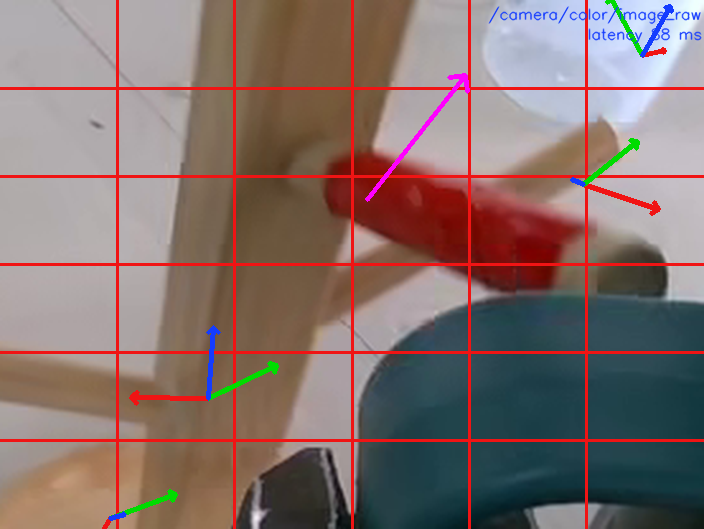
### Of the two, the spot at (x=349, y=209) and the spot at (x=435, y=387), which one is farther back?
That would be the spot at (x=349, y=209).

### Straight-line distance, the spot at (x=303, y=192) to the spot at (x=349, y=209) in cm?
Approximately 1.6 centimetres.

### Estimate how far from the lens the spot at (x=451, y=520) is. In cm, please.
Estimated at 6.9 centimetres.

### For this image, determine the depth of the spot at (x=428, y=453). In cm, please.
It's roughly 7.1 centimetres from the lens.

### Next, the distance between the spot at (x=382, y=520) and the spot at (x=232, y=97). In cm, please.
roughly 8.4 centimetres

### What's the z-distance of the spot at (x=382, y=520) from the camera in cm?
Estimated at 7.2 centimetres.

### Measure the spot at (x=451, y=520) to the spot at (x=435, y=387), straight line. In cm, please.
Best guess: 1.0 centimetres.

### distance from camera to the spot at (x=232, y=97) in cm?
Its depth is about 14.3 centimetres.

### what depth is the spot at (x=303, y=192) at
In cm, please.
15.1 centimetres, roughly.

